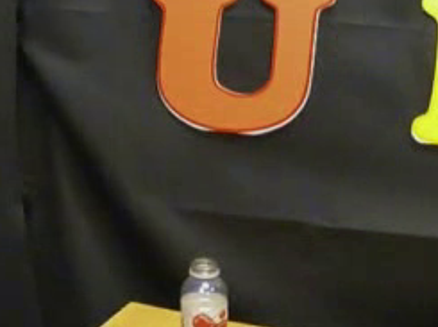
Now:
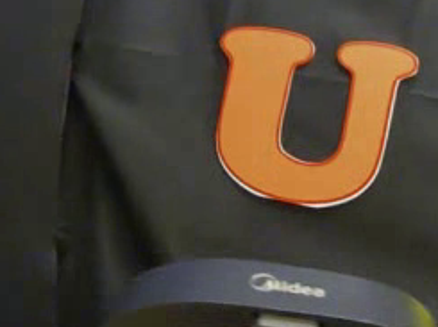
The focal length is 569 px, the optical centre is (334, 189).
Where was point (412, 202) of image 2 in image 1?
[342, 120]
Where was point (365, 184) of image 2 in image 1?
[297, 108]
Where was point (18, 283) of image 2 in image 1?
out of view
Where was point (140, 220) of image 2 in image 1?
[96, 166]
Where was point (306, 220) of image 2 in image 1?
[247, 147]
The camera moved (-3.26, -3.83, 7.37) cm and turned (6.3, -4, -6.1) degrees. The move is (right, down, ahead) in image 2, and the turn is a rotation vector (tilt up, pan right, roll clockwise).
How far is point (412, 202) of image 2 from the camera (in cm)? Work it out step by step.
In image 1: (342, 120)
Lens distortion: too large to triangulate
Depth by eye ≈ 86.2 cm
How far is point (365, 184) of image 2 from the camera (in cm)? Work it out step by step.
In image 1: (297, 108)
Lens distortion: too large to triangulate
Depth by eye ≈ 87.3 cm
